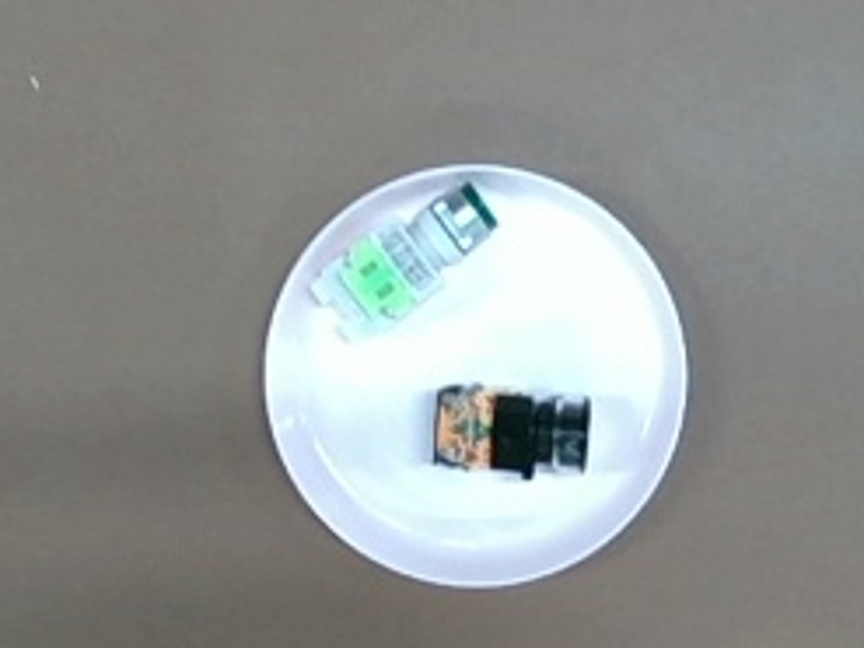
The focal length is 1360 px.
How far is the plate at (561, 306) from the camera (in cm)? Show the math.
Real size: about 18.5 cm
Opposite edges: (477, 166), (477, 586)
Size in the image = 586 - 166 = 420 px
Depth = focal length * real size / size in the image = 1360 * 18.5 / 420 = 59.9 cm
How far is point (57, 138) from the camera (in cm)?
60.4
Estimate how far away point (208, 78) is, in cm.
59.9
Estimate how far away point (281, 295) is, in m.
0.590
